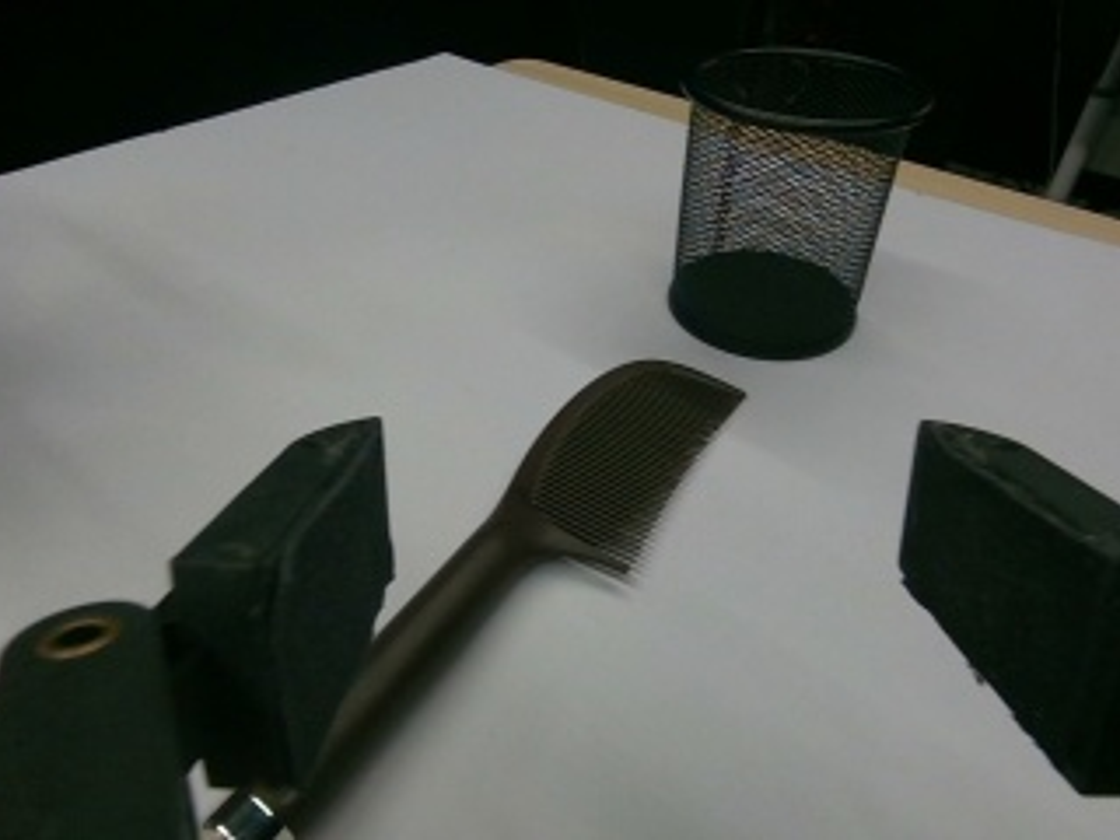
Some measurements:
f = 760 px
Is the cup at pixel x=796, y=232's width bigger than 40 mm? yes
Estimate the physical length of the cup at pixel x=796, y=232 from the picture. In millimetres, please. close to 125 mm
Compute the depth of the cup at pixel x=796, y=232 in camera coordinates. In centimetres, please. Somewhere near 27.8 cm.
